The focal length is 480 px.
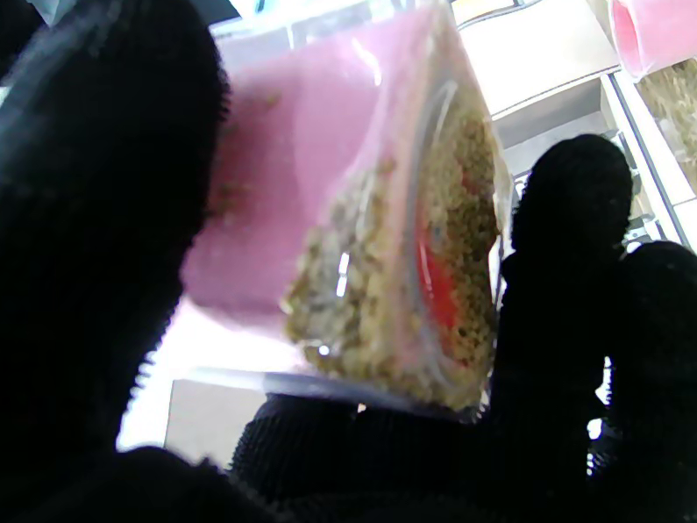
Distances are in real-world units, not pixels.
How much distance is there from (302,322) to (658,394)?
7.3 centimetres

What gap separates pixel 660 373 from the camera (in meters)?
0.091

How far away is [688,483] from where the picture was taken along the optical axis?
0.089 m

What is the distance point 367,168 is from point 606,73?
0.892m

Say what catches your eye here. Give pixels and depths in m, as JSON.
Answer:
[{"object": "container", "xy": [347, 211], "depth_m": 0.076}]

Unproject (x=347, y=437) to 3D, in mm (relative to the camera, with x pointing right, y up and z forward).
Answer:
(0, -41, 110)

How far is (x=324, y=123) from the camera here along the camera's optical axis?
81 millimetres

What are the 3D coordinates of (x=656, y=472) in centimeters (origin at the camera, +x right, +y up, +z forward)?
(6.1, -4.2, 9.1)

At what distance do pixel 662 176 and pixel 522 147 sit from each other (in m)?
0.248

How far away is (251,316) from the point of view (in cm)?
8.0

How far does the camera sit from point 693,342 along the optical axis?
3.44 inches

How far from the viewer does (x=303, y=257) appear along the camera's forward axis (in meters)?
0.078

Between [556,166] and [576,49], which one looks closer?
[556,166]

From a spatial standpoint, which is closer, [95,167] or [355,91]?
[95,167]

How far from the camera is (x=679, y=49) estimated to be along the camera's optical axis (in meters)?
0.295

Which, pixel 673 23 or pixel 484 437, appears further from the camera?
pixel 673 23

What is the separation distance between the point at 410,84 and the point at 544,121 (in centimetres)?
88.6

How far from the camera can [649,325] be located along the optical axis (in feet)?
0.294
